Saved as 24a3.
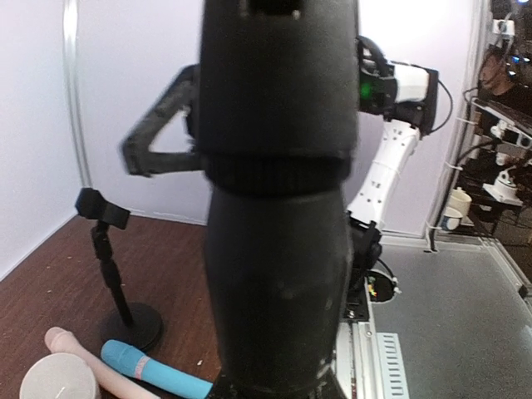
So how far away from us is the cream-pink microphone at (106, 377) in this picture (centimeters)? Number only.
28.5

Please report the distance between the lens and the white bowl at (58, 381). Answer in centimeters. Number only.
25.6

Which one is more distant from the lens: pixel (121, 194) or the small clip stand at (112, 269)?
pixel (121, 194)

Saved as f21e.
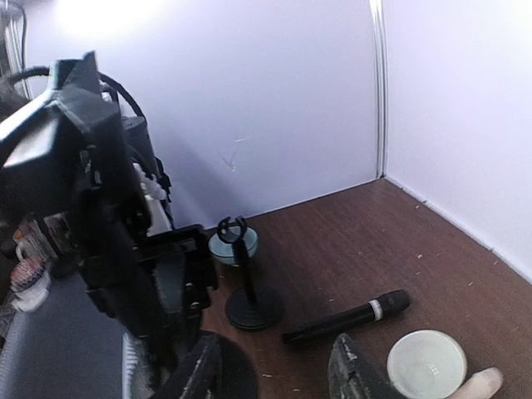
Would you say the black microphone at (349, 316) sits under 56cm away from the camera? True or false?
True

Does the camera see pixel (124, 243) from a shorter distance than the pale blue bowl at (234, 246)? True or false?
True

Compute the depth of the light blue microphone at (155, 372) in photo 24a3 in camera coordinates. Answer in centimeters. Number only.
30.3

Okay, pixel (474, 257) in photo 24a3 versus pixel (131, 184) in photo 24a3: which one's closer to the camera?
pixel (474, 257) in photo 24a3

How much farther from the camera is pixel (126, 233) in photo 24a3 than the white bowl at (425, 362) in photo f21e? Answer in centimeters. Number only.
29.8

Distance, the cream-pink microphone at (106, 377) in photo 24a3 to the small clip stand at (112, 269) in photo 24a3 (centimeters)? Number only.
15.2

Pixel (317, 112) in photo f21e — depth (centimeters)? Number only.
80.3

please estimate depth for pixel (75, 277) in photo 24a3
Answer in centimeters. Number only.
48.0

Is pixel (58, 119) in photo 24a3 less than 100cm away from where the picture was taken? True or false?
True

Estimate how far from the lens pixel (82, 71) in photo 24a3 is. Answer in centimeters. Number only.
60.1

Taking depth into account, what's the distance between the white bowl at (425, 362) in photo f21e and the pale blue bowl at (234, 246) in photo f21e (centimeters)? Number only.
35.9

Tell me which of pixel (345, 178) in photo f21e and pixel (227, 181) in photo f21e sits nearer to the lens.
pixel (227, 181) in photo f21e

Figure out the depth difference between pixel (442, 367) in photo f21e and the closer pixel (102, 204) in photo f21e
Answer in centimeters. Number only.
22.5

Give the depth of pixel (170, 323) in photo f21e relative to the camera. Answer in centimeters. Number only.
13.5

